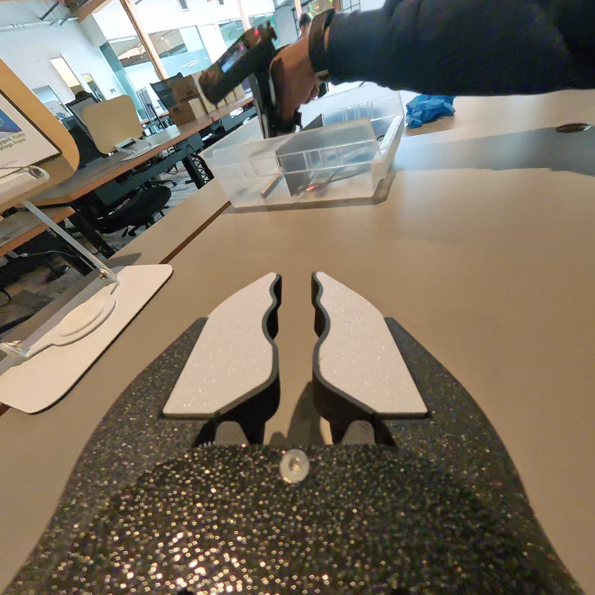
does the camera sit more than 80 centimeters from the blue cloth at pixel column 428, row 109
Return a boolean. -> false
What's the camera-distance offset of the small red light at pixel column 309, row 188 beyond the spot at pixel column 271, row 350? [cm] Use a full sentence. -> With the spot at pixel column 271, row 350 set to zero depth, the small red light at pixel column 309, row 188 sits at 31.3 centimeters.
How far do you reckon the small red light at pixel column 309, row 188 is from the dark round grommet at pixel column 575, row 128? [cm] Use a full sentence. -> The Euclidean distance from the small red light at pixel column 309, row 188 to the dark round grommet at pixel column 575, row 128 measures 37.3 centimeters.
Is the tan table at pixel column 418, row 289 or the spot at pixel column 44, row 262 the nearer one? Use a full sentence. -> Of the tan table at pixel column 418, row 289 and the spot at pixel column 44, row 262, the one in front from the camera's view is the tan table at pixel column 418, row 289.
By what amount is the spot at pixel column 543, row 99 deeper than the spot at pixel column 495, row 391? [cm] Use a full sentence. -> Relative to the camera, the spot at pixel column 543, row 99 is deeper than the spot at pixel column 495, row 391 by 28.9 centimeters.
